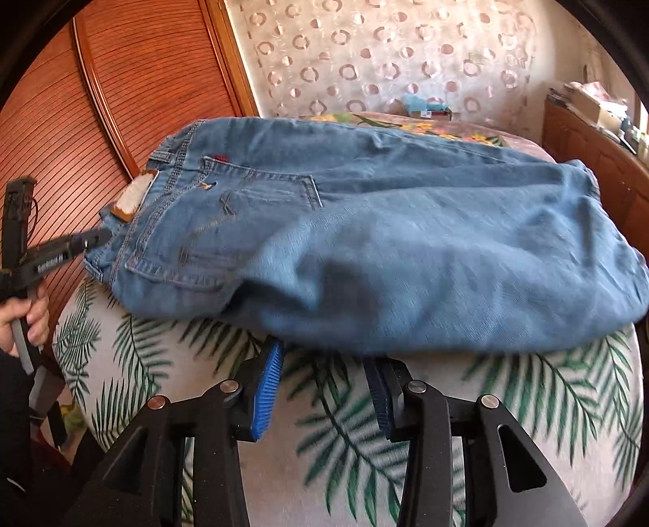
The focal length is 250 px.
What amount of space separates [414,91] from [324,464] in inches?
81.48

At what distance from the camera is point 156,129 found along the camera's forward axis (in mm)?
700

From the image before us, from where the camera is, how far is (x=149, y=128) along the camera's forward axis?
67.1 cm

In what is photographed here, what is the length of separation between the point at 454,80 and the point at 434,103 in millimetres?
264

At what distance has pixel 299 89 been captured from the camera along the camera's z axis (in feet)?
5.429

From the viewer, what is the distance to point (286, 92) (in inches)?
67.14

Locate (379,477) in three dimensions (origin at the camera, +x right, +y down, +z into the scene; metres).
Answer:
(0.025, 0.084, 0.085)

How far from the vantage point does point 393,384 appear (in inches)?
3.20

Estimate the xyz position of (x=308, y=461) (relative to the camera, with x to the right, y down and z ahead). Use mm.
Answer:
(-5, 80, 96)

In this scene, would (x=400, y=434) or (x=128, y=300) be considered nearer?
(x=400, y=434)

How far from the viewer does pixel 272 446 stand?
0.103 m

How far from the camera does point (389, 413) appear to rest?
0.070m

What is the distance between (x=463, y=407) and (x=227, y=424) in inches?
2.92

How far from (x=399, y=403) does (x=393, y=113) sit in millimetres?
2065

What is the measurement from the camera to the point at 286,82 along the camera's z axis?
1630 millimetres

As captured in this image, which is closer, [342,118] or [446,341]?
[446,341]

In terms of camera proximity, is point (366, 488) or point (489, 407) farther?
point (366, 488)
